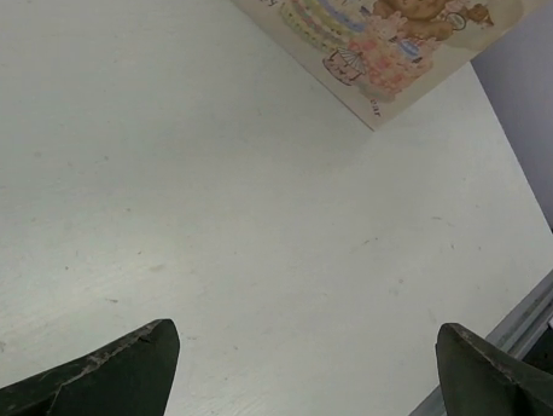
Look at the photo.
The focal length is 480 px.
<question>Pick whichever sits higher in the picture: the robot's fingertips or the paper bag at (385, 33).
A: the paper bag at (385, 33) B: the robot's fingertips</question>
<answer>A</answer>
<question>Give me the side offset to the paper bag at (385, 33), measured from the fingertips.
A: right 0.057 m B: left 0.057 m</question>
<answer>A</answer>
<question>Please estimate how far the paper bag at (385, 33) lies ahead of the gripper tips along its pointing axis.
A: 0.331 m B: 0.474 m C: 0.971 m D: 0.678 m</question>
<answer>A</answer>
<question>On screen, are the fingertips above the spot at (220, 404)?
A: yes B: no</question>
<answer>A</answer>
